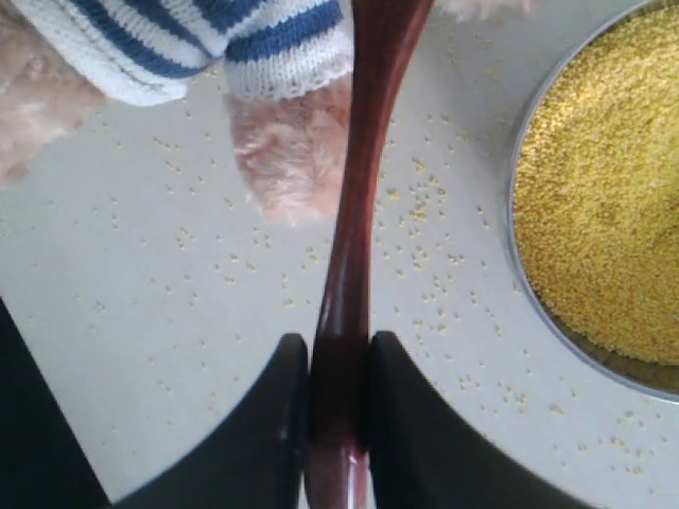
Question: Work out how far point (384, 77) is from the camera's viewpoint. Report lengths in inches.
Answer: 4.1 in

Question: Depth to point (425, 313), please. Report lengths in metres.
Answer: 0.251 m

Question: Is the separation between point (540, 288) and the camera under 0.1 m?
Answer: no

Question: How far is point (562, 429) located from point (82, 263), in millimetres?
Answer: 250 mm

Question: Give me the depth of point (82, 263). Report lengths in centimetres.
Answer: 27.0 cm

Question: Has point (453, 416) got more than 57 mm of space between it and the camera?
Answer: yes

